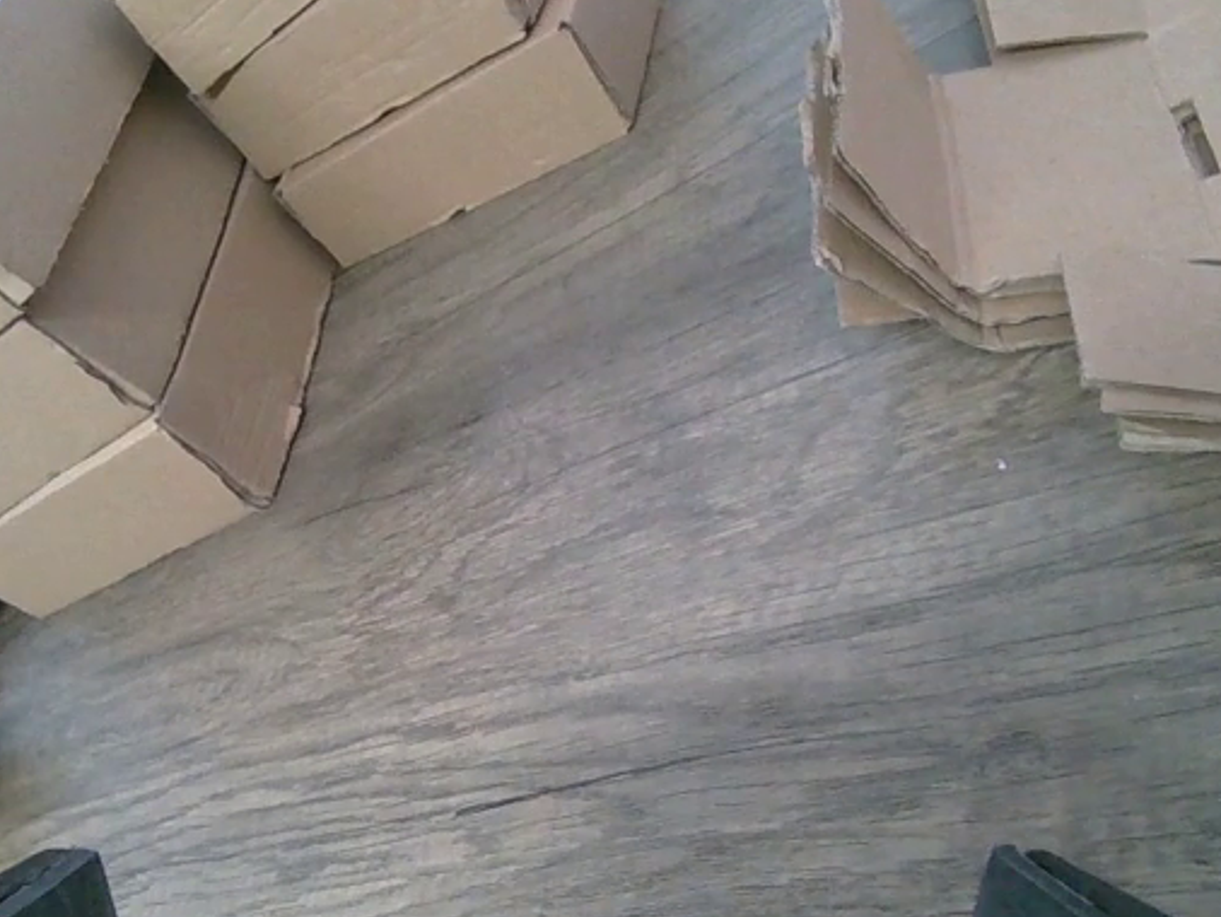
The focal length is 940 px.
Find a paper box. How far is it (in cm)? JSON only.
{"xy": [182, 476], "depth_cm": 40.5}
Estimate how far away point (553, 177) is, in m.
0.421
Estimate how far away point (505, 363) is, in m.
0.367
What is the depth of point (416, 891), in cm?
26.1
